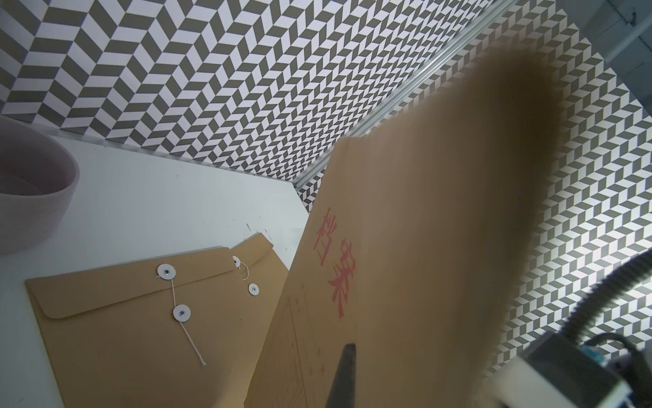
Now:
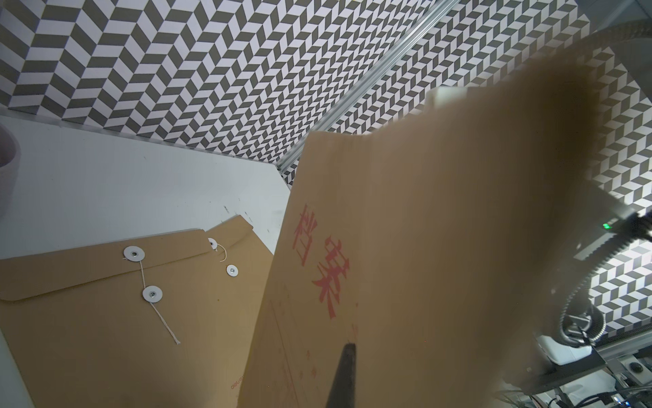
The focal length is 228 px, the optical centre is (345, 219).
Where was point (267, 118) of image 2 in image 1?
[289, 139]
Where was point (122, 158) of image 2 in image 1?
[157, 177]
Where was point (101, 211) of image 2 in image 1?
[137, 228]
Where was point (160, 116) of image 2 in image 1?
[193, 136]
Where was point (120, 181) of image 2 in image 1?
[155, 199]
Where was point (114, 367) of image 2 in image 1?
[146, 389]
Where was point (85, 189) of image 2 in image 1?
[124, 207]
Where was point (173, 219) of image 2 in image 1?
[200, 236]
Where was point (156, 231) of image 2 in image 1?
[185, 249]
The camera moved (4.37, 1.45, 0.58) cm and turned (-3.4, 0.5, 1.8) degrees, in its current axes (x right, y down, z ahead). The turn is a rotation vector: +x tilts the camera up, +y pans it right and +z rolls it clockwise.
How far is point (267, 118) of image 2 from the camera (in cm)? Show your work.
Match in image 1: (289, 139)
Lens distortion: small
With the camera's turn undone = (289, 139) rotated by (3.4, -0.5, -1.8) degrees = (283, 125)
Parallax in x = 283 − 267 = 16 px
Pixels from centre = 283 − 345 = -62 px
Depth = (focal length × move right − pixels from centre × move ahead) / parallax = (228 × 4.37 − (-62) × 0.58) / 16 = (996.36 − (-35.96)) / 16 = 1032.32 / 16 = 64.5 cm
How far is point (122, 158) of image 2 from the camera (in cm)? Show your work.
Match in image 1: (157, 177)
Lens distortion: small
With the camera's turn undone = (157, 177) rotated by (3.4, -0.5, -1.8) degrees = (150, 169)
Parallax in x = 150 − 122 = 28 px
Pixels from centre = 150 − 345 = -195 px
Depth = (focal length × move right − pixels from centre × move ahead) / parallax = (228 × 4.37 − (-195) × 0.58) / 28 = (996.36 − (-113.1)) / 28 = 1109.46 / 28 = 39.6 cm
